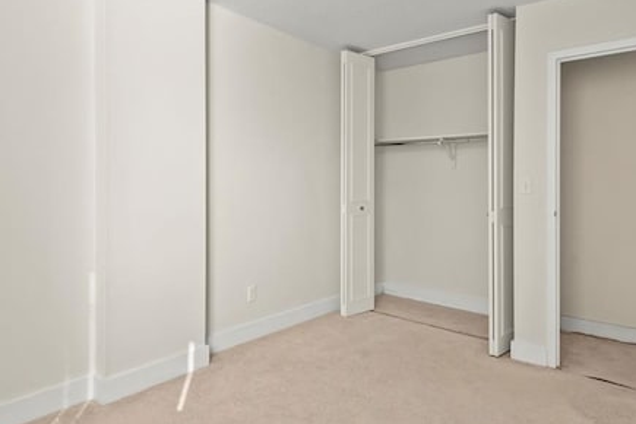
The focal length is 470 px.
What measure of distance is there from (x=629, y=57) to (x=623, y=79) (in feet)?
0.53

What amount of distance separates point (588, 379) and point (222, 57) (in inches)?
125

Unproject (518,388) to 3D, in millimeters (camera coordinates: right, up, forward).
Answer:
(1159, -1016, 2821)

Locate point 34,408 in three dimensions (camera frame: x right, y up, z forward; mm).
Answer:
(-1431, -986, 2376)

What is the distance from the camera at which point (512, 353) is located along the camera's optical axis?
3.31 m

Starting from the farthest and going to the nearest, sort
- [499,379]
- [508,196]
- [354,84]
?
1. [354,84]
2. [508,196]
3. [499,379]

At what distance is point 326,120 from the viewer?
4310 mm

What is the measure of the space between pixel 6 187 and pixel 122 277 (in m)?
0.74

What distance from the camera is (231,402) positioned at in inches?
101

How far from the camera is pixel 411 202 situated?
4.90 meters

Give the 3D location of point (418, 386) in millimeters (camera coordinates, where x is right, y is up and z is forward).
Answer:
(584, -1012, 2815)

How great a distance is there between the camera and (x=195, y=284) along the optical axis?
3015mm

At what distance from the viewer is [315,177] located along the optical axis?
4.20 m

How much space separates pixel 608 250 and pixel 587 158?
2.42ft

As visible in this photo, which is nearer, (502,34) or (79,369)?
(79,369)

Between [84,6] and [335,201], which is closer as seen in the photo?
[84,6]

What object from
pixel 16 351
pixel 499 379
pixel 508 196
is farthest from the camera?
pixel 508 196

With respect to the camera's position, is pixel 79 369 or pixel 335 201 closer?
pixel 79 369

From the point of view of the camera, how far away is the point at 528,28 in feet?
10.4

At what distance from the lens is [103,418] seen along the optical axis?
239 centimetres

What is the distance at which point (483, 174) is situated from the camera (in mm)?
4376

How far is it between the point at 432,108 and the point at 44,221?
358 cm

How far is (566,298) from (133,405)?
11.0 ft
